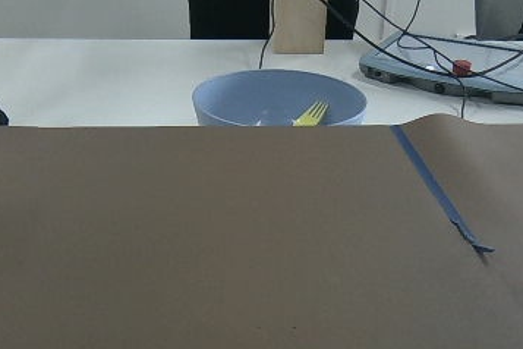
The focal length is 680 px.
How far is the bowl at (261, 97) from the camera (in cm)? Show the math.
True size ~ 19.7 cm
Edge pixels: (192, 97), (365, 97)
Apparent size = 365 - 192 = 173 px
Depth = focal length * true size / apparent size = 680 * 19.7 / 173 = 77.4 cm
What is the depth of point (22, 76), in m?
1.076
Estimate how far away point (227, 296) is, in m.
0.434
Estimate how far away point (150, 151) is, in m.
0.614
